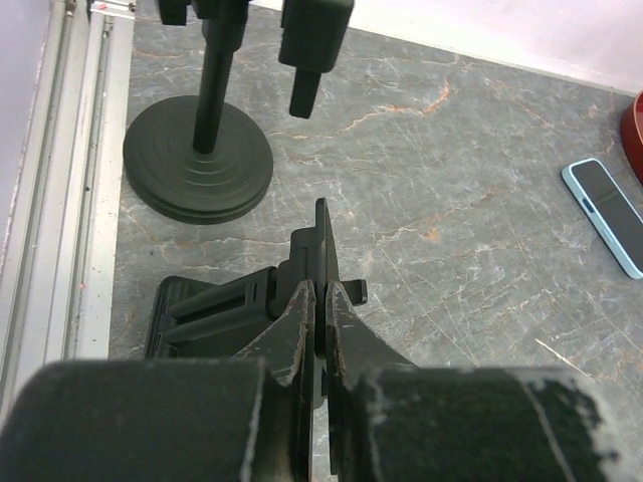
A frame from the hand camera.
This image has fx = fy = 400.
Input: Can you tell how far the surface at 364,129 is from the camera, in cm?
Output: Around 39.2 centimetres.
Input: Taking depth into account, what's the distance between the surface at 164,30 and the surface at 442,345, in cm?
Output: Around 37.1 centimetres.
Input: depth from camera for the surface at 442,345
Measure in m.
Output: Around 0.320 metres.
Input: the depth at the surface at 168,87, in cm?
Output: Around 33.2 centimetres.
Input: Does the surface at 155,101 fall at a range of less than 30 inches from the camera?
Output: Yes.
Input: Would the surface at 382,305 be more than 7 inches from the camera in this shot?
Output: Yes.
